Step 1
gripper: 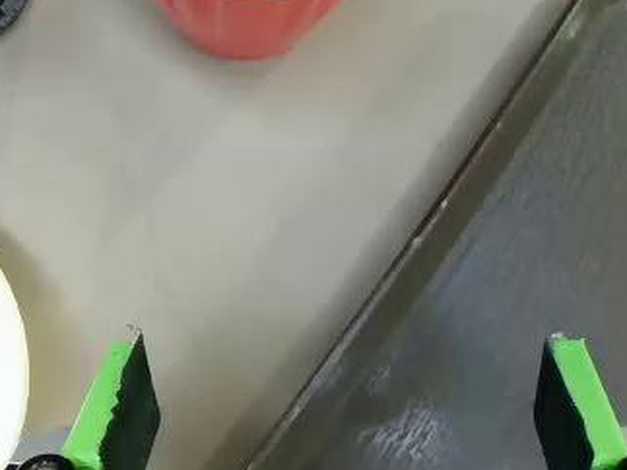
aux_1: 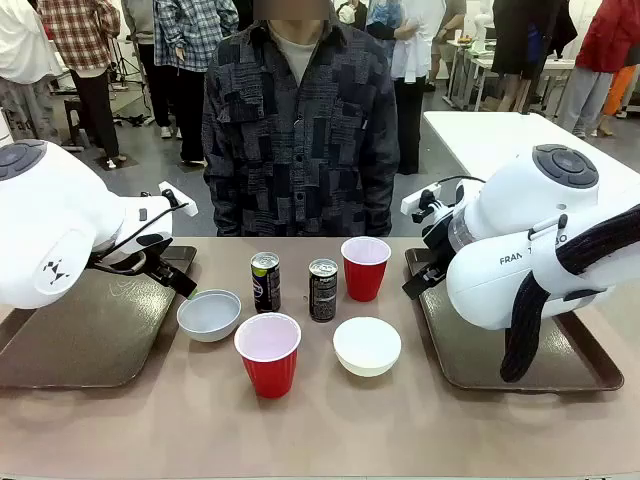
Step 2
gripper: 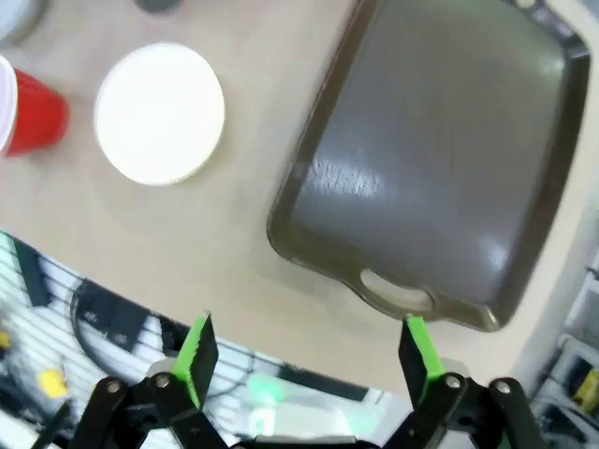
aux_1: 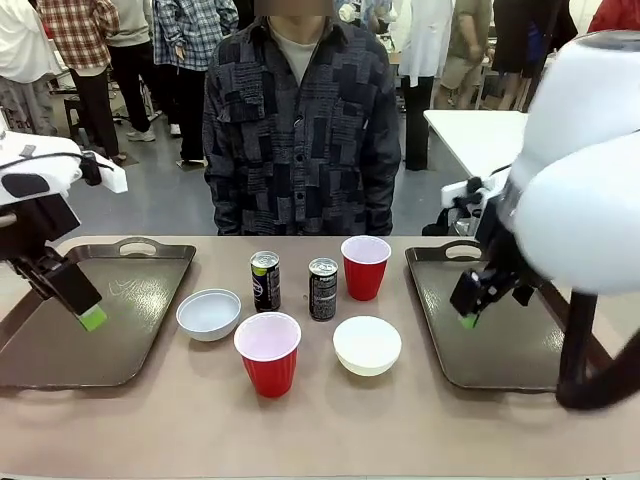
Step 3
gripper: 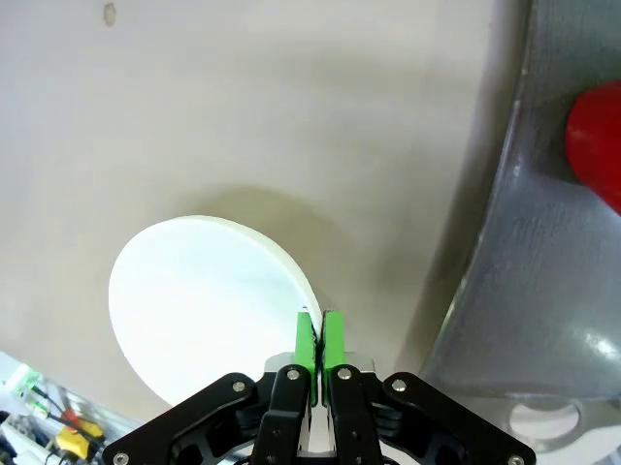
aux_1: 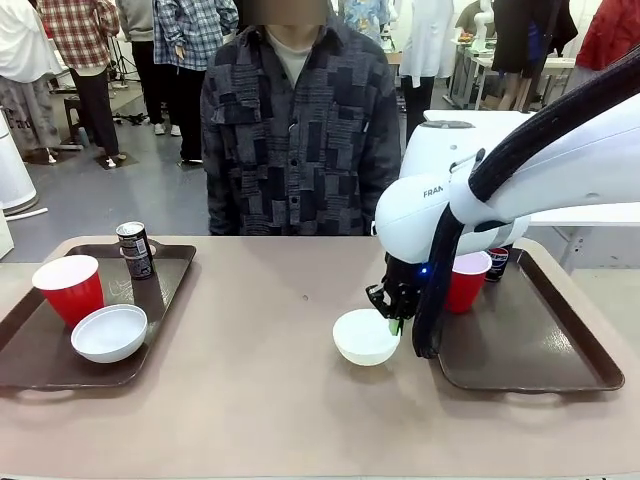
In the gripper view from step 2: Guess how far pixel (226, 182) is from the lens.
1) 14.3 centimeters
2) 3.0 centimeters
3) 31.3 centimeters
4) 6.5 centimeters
3
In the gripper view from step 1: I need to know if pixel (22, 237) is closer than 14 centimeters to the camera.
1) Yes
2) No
2
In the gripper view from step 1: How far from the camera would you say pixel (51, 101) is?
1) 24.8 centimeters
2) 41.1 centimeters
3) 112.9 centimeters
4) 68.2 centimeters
1
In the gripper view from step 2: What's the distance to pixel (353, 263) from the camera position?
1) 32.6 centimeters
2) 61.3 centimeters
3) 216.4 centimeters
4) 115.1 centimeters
1
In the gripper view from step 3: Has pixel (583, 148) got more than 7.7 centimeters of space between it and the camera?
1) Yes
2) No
1
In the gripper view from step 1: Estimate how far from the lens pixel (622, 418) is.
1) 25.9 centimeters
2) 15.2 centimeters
1
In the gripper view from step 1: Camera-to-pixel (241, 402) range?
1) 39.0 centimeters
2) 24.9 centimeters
2
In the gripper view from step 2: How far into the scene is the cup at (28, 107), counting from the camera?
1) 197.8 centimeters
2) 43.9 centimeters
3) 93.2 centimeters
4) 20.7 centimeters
4
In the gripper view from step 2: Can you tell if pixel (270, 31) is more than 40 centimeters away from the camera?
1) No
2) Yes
1
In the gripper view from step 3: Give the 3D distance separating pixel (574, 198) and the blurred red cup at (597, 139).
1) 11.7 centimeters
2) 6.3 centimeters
2
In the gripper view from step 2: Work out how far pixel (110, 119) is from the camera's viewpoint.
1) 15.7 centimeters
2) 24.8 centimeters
2
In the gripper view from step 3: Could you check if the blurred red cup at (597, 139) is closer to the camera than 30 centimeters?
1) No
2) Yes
2
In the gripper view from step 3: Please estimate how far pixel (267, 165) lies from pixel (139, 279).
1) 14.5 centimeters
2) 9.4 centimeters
2
